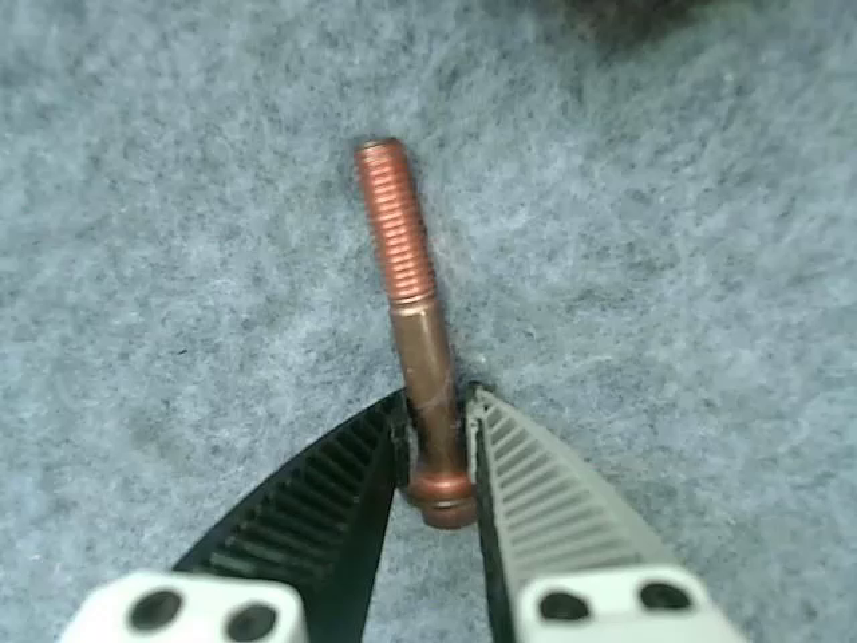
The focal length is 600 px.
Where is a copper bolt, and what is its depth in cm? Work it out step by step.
Location: (417, 334)
Endpoints: (384, 139), (446, 528)
Size in the image = √((446 - 384)² + (528 - 139)²) = 394 px
Actual size ≈ 7.6 cm
Distance from the camera = focal length × actual size / size in the image = 600 × 7.6 / 394 = 11.6 cm
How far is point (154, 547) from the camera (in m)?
0.15
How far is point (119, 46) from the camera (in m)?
0.10
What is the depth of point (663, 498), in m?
0.13
